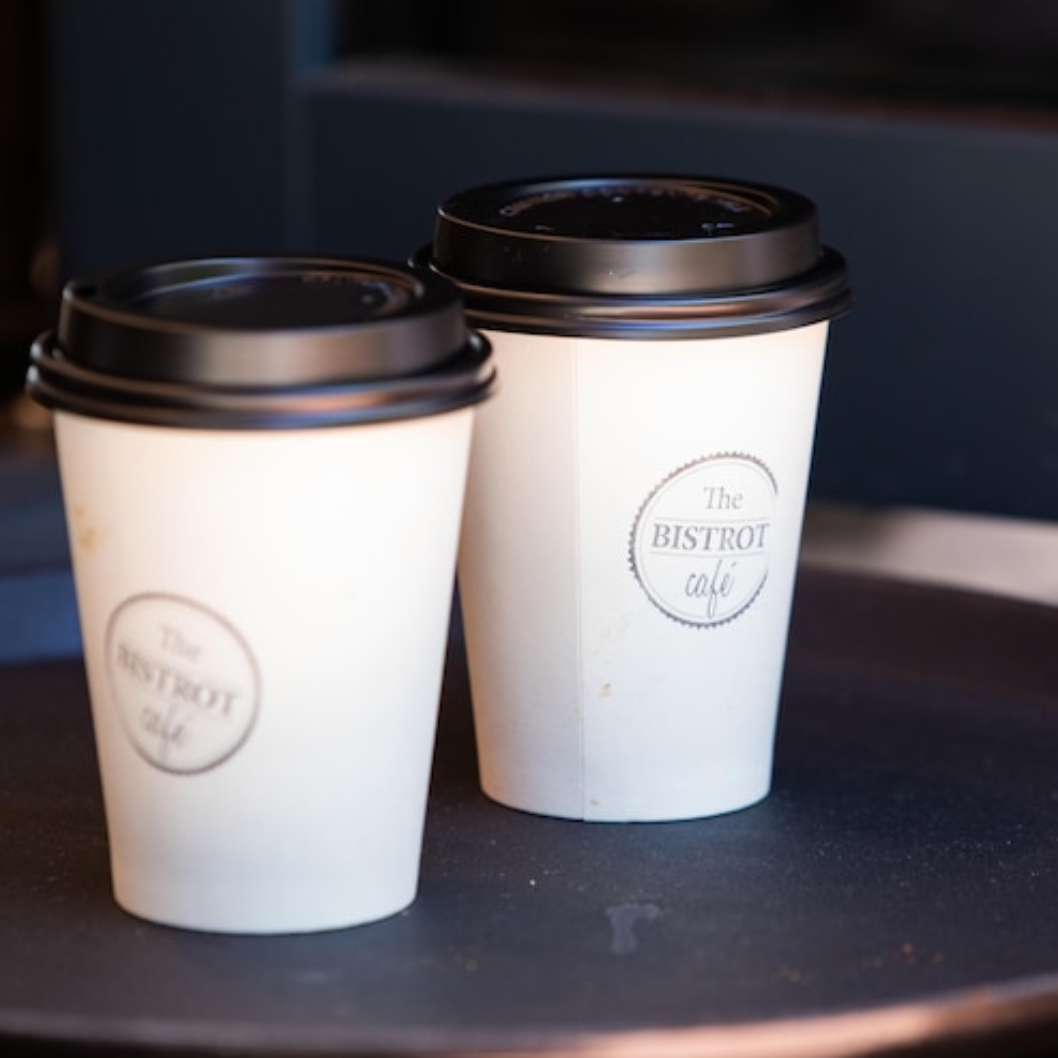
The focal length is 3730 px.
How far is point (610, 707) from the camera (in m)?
0.827
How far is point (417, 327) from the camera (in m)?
0.713
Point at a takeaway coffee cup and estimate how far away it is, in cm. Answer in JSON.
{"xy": [260, 574], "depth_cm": 71.7}
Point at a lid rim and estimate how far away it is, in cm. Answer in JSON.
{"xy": [258, 400], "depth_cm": 69.7}
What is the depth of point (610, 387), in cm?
79.4
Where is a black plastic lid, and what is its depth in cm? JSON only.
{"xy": [260, 346], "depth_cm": 69.8}
